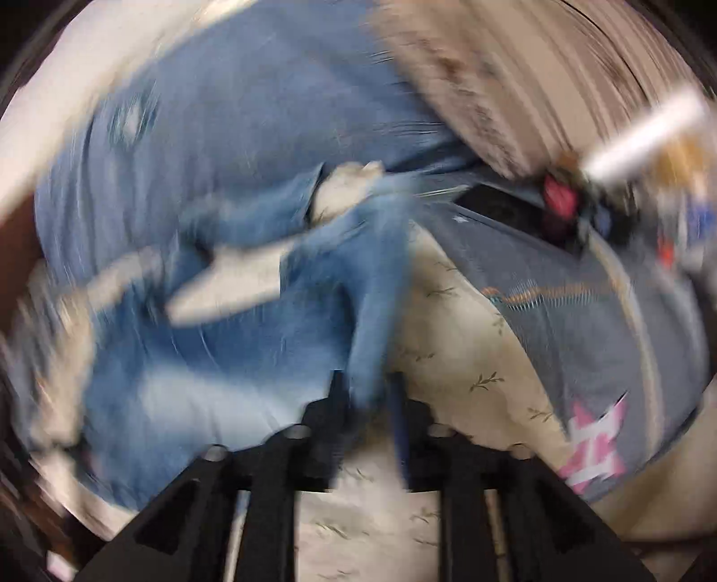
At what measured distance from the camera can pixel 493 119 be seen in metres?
0.233

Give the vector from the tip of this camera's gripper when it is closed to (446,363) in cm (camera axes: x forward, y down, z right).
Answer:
(6.1, 0.5, 6.0)

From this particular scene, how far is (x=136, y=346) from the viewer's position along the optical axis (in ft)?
0.873

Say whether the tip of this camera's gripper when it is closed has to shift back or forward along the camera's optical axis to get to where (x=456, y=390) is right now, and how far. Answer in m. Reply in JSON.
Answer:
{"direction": "forward", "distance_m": 0.049}

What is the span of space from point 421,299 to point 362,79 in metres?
0.384

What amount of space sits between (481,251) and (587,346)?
0.442 ft

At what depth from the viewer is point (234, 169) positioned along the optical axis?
15.70 inches

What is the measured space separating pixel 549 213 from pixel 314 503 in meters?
0.382

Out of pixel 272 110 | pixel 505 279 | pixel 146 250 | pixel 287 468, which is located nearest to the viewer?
pixel 287 468

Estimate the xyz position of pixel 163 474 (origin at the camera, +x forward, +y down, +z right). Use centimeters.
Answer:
(17.9, 16.4, -19.4)

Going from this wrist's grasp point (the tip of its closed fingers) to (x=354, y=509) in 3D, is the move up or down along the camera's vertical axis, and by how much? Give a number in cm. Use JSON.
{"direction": "down", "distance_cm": 10.0}

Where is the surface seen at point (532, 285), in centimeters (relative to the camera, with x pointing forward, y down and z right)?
(21.2, -1.8, 15.2)

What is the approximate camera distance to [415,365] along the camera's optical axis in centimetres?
19.5

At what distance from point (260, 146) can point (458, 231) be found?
0.352 meters

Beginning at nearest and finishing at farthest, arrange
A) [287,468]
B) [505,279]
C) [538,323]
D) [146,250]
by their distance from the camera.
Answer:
[287,468], [538,323], [505,279], [146,250]

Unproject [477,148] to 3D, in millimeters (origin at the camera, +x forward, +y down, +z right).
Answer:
(296, -207, 151)

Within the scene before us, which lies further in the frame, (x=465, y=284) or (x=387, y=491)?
(x=465, y=284)

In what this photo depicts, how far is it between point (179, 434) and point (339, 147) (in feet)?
1.467

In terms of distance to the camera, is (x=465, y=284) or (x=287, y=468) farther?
(x=465, y=284)

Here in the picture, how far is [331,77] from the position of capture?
32.8cm

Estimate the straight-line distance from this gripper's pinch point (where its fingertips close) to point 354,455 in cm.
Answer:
7.7

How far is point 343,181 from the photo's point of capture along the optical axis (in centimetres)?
35.4

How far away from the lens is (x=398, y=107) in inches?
14.18

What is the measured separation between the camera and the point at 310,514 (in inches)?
5.89

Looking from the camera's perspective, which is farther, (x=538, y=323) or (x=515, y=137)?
(x=515, y=137)

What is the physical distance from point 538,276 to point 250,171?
0.450 meters

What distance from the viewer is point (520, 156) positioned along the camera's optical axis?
0.839ft
